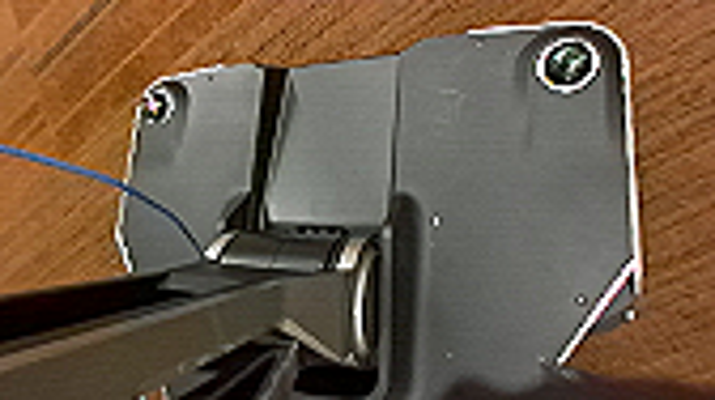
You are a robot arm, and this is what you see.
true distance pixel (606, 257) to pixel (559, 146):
11.4 cm
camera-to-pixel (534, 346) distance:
36.8 cm
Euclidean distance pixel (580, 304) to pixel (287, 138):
38.7 cm
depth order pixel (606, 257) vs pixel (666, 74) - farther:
Pixel (666, 74)
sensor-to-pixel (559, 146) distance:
38.4 cm
